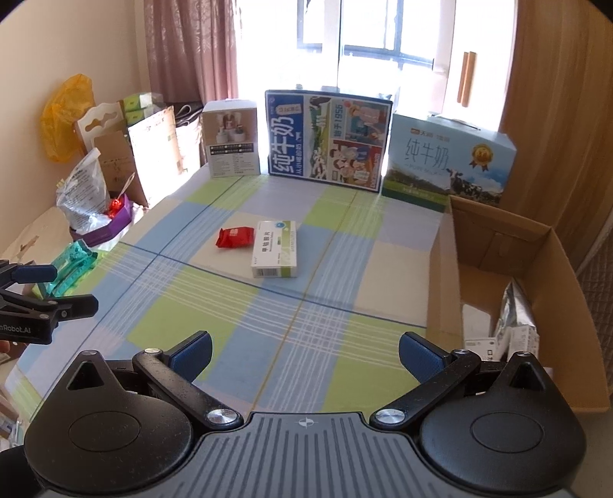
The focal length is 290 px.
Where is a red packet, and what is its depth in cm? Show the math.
Position in the image: (230, 237)
Edge pixels: (217, 239), (254, 235)
Size in the image = √((254 - 217)² + (239 - 235)²) = 37 px
Physical size ≈ 6.6 cm
Distance = focal length · physical size / size in the image = 290 · 6.6 / 37 = 51.7 cm
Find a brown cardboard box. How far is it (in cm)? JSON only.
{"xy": [484, 246], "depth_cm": 43.2}
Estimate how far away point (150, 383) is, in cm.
6.9
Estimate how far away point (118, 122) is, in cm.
119.0
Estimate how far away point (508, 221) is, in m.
0.383
